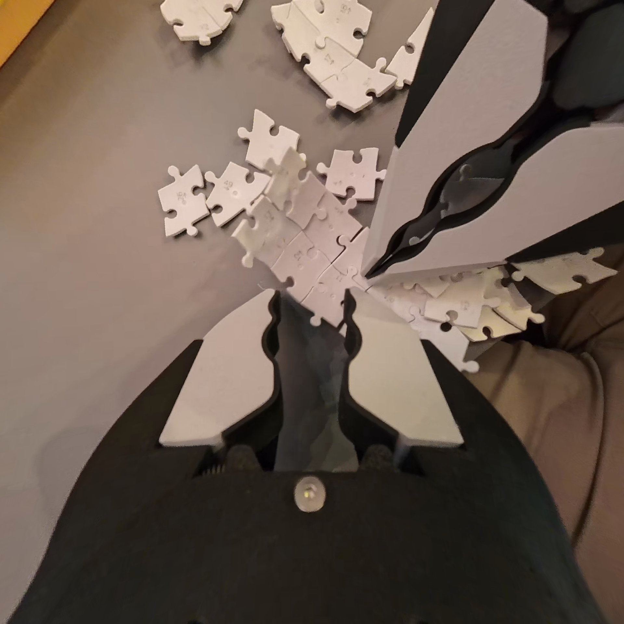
<question>Depth reading at the spot at (23,0) in mm?</question>
<answer>135 mm</answer>
<question>The spot at (149,229) and the spot at (388,355): which is further from the camera?</question>
<answer>the spot at (149,229)</answer>
<question>Of the spot at (491,81) and the spot at (60,301), which is a longer way from the camera?</question>
<answer>the spot at (60,301)</answer>
<question>What's the depth of the spot at (621,501) in this frame in mm?</question>
<answer>169 mm</answer>
<question>Measure the spot at (621,501) to the spot at (149,229), straight line. Use mm.</question>
<answer>339 mm</answer>
<question>In this picture, how far from the camera is the spot at (329,434) in mm?</question>
<answer>154 mm</answer>
